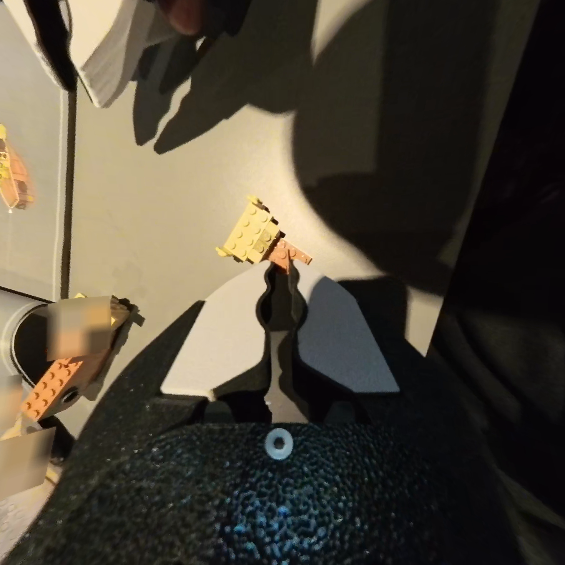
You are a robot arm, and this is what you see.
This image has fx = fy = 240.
Where along the depth axis is point (388,89), counting from the camera?
(A) 13.0 centimeters
(B) 21.4 centimeters
(C) 35.3 centimeters
(D) 7.9 centimeters
A
Point (154,66): less than 12 centimeters from camera?
(A) No
(B) Yes
A
quick check: point (374,199) or point (357,440) closer to cam?
(A) point (357,440)
(B) point (374,199)
A
Which of point (72,380) or point (249,354) is the shorter distance from the camera?
(A) point (72,380)
(B) point (249,354)
B
What is the Euclidean distance between point (357,440) and point (72,380)?
(A) 5.0 centimeters
(B) 10.2 centimeters
(C) 20.5 centimeters
C
Let me know the depth of point (98,125).
(A) 29.2 centimeters
(B) 51.0 centimeters
(C) 16.7 centimeters
(D) 9.5 centimeters
C
